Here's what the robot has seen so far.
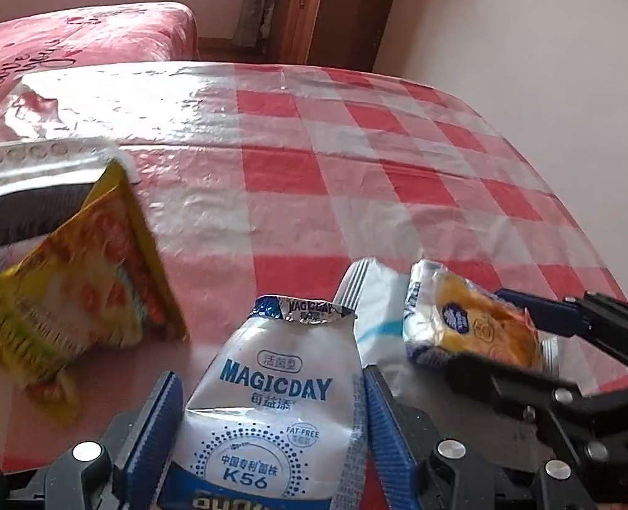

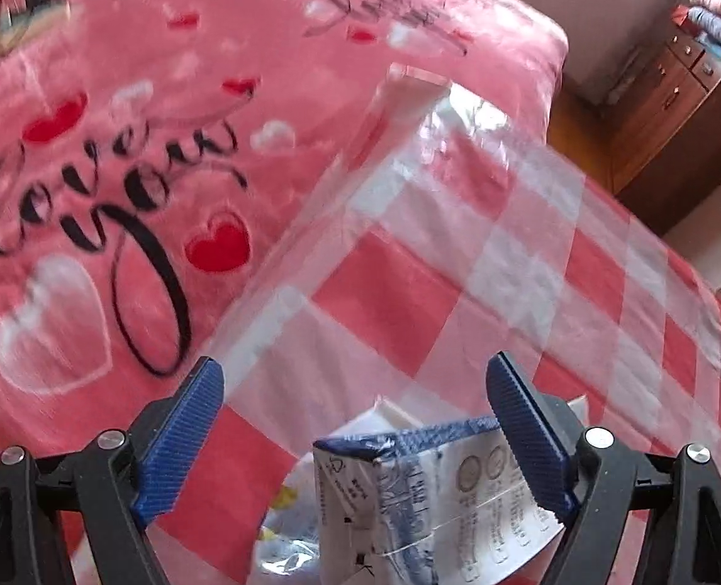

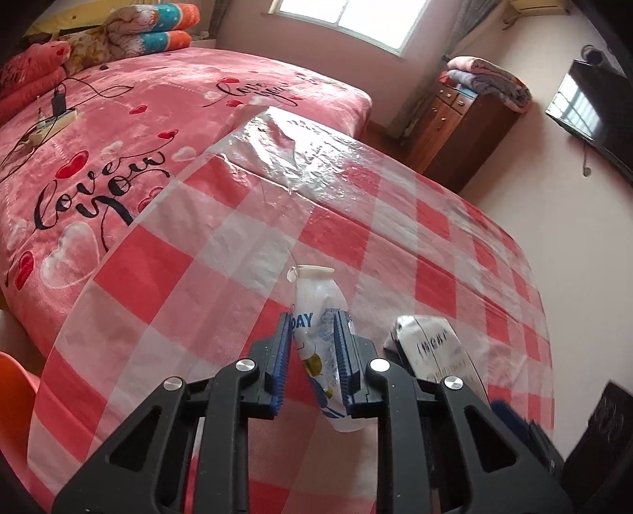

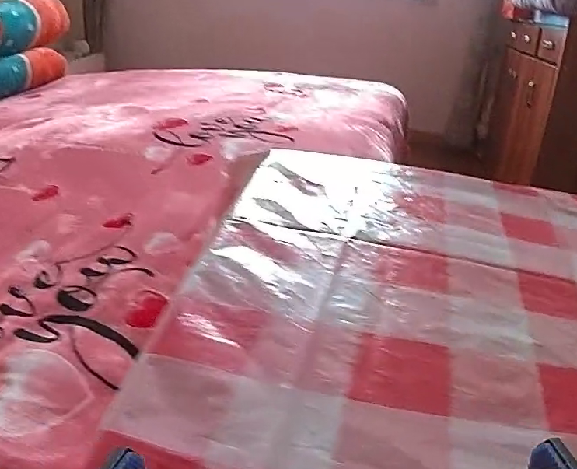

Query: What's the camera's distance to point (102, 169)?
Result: Approximately 80.0 cm
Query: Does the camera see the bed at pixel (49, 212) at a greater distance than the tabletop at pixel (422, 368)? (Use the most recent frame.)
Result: Yes
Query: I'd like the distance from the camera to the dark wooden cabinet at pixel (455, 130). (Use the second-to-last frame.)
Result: Approximately 111.1 cm
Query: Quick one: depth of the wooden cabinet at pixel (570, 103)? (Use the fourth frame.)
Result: Approximately 140.1 cm
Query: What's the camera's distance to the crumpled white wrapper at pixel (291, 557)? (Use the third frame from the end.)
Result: Approximately 11.6 cm
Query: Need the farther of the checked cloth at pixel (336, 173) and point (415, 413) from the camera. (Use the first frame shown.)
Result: The checked cloth at pixel (336, 173)
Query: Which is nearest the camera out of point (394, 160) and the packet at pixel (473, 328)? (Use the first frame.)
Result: The packet at pixel (473, 328)
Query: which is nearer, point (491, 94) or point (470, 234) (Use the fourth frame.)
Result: Point (470, 234)
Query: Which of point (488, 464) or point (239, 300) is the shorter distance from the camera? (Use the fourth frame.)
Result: Point (488, 464)
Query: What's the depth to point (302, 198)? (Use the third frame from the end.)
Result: Approximately 31.8 cm
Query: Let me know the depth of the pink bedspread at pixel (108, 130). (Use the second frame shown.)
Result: Approximately 30.0 cm
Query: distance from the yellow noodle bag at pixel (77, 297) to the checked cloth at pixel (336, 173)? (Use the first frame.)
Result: Approximately 20.2 cm
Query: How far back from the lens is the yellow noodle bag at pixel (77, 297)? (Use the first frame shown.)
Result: Approximately 12.6 cm
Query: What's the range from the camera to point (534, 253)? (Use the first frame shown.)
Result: Approximately 28.3 cm
